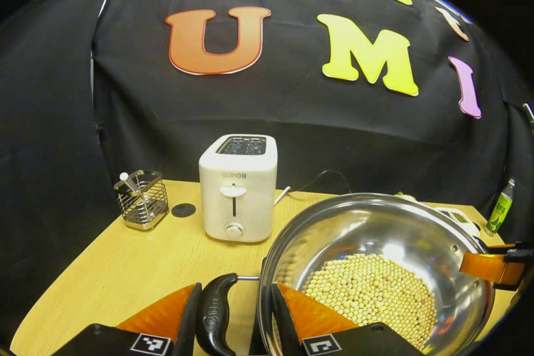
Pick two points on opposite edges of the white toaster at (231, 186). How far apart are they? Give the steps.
Real span ≈ 11.3 cm
Opposite edges: (200, 185), (275, 189)
Span in the image = sqrt((275 - 200)^2 + (189 - 185)^2) = 75 px
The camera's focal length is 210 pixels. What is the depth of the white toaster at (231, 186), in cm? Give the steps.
Depth = focal length * real span / span in the image = 210 * 11.3 / 75 = 31.6 cm
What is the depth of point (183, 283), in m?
0.271
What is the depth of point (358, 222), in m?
0.236
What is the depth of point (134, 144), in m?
0.586
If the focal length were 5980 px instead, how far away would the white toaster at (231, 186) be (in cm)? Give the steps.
Depth = focal length * real span / span in the image = 5980 * 11.3 / 75 = 901.0 cm
